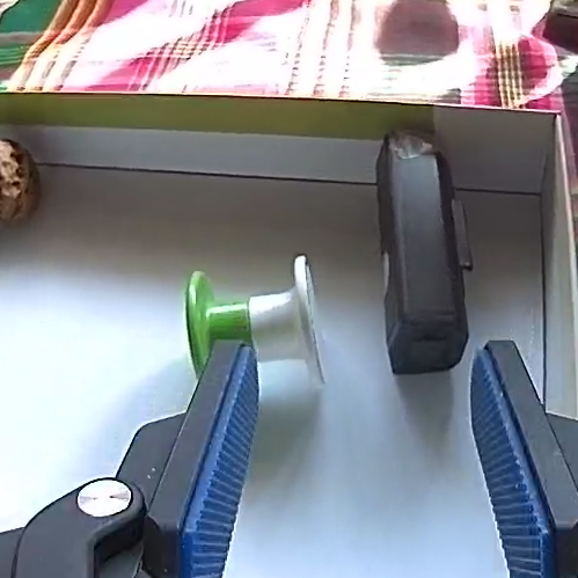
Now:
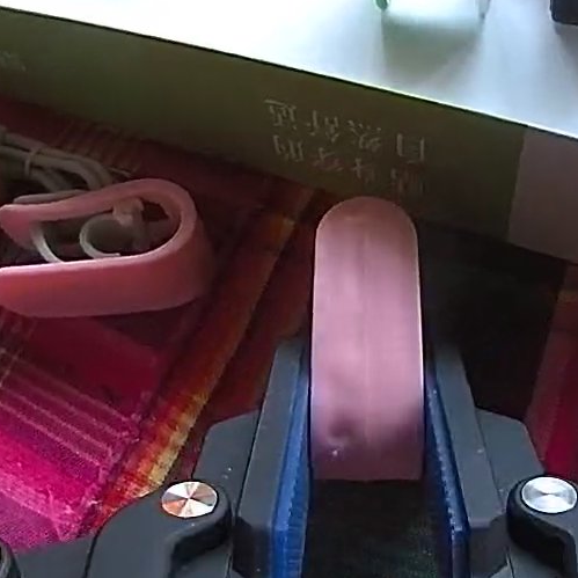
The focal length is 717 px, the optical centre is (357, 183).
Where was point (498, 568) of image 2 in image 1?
on the gripper
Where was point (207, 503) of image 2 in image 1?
on the gripper
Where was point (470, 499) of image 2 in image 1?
on the gripper
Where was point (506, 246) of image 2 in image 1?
out of view
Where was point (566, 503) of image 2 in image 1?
on the gripper
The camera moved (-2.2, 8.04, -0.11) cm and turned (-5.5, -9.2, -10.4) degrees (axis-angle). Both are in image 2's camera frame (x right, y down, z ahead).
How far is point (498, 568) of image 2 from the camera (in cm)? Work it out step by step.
Same point in image 1: it moves with the camera, so can't triangulate
Depth by eye ≈ 7.1 cm
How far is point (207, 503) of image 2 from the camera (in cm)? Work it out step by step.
Same point in image 1: it moves with the camera, so can't triangulate
Depth by eye ≈ 7.7 cm
